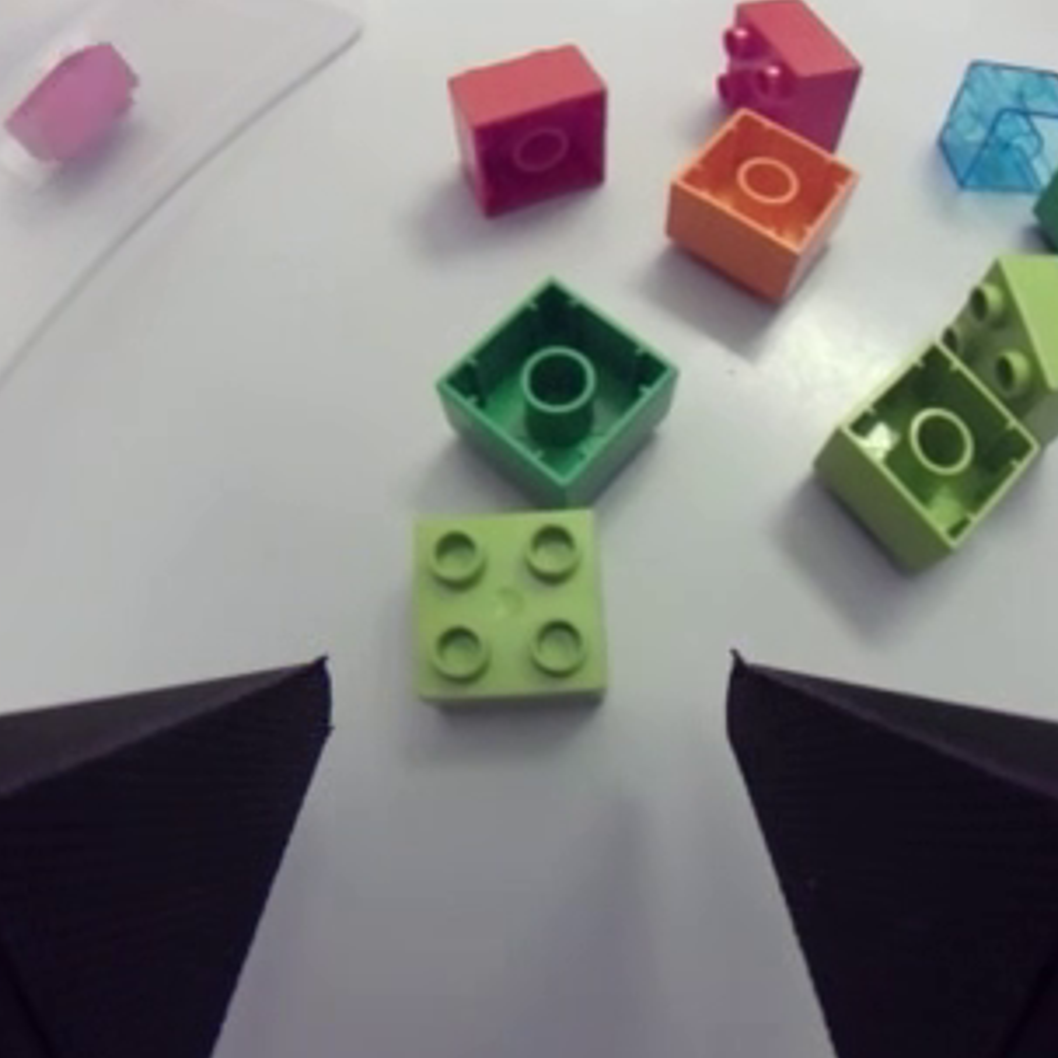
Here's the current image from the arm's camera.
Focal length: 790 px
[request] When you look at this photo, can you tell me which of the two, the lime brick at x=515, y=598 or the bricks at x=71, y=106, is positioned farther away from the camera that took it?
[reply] the bricks
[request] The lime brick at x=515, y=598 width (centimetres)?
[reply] about 3.2 cm
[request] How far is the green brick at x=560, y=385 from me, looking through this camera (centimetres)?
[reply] about 15.2 cm
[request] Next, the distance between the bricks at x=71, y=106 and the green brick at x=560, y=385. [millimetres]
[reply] about 179 mm
